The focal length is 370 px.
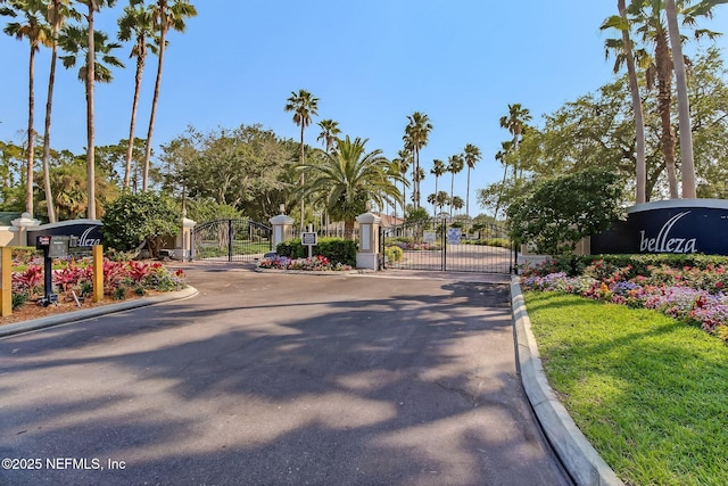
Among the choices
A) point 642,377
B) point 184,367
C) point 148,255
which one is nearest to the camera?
point 642,377

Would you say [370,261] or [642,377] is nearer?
[642,377]

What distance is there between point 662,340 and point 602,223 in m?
7.15

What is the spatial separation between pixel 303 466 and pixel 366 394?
1296 millimetres

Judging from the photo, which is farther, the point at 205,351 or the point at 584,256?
the point at 584,256

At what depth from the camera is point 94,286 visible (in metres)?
8.04

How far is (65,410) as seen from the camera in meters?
3.49

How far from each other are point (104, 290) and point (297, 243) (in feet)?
29.6

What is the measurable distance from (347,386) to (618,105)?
2218 cm

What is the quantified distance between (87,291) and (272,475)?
790 cm

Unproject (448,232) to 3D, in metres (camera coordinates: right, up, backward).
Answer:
(3.65, 0.44, -15.82)

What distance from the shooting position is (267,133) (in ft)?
139

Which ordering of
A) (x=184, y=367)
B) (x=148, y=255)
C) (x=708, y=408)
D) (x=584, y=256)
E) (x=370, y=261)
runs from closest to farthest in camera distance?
1. (x=708, y=408)
2. (x=184, y=367)
3. (x=584, y=256)
4. (x=370, y=261)
5. (x=148, y=255)

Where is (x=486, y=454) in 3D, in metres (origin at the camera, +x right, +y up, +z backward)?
(0.97, -1.67, -2.90)

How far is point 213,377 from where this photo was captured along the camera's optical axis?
430 cm

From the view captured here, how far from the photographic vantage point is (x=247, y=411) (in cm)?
351

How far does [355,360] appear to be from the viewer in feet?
16.1

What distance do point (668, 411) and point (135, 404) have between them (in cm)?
488

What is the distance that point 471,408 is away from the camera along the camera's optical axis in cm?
368

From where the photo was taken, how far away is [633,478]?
2.40m

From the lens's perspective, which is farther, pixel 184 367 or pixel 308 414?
pixel 184 367

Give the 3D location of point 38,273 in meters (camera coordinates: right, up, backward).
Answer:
(-7.30, -0.69, -8.24)

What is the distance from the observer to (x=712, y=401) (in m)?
3.26
